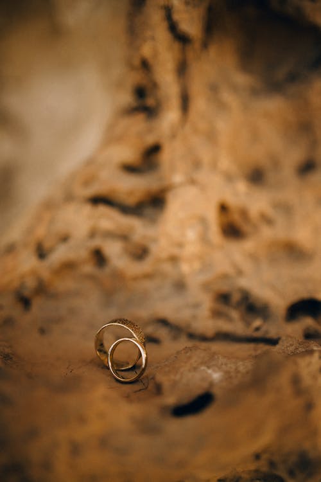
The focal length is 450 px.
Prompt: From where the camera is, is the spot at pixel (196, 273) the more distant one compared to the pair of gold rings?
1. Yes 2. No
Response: 1

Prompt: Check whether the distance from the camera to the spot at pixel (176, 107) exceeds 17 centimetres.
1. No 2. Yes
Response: 2

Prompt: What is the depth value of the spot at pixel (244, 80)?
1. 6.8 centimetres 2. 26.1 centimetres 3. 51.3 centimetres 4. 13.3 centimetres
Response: 2

